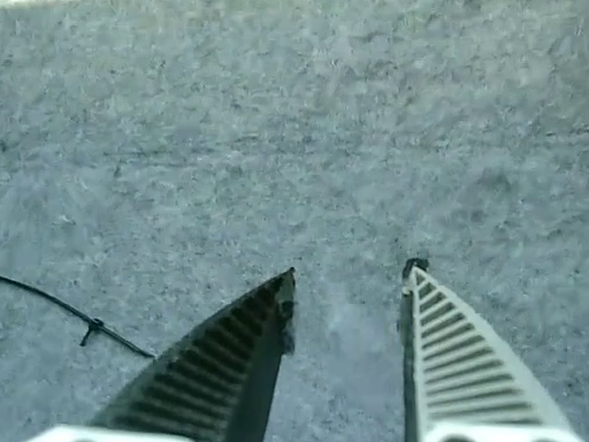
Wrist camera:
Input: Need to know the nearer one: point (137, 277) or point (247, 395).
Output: Point (247, 395).
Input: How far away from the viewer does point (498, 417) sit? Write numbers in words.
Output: Eighty-three millimetres.
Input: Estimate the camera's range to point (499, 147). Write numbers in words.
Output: Two hundred nineteen millimetres.
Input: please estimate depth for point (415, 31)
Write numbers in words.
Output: Two hundred thirty-five millimetres.
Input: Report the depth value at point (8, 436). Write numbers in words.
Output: Two hundred fifty-one millimetres.
